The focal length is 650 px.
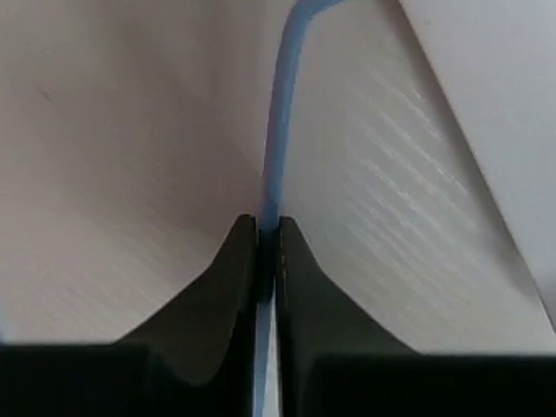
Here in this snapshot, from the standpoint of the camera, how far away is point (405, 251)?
6.05 inches

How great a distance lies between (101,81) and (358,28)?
0.193 feet

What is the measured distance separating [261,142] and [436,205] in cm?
4.2

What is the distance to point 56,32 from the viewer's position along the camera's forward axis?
5.54 inches

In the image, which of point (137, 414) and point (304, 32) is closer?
point (137, 414)

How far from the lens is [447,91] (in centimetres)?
12.0

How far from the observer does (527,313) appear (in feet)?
0.52

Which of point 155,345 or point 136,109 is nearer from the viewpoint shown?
point 155,345

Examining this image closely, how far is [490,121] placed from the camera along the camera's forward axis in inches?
4.78

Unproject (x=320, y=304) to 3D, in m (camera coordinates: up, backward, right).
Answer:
(-0.014, -0.098, 0.006)

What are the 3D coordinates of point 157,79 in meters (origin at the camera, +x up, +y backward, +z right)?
(0.029, -0.143, -0.027)

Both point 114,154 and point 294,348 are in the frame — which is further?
point 114,154

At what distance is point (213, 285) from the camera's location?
0.11 m

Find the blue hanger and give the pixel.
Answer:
(278, 84)

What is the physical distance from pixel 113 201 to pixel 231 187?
30 millimetres

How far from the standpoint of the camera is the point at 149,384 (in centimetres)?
3.8

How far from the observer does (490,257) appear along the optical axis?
152 mm
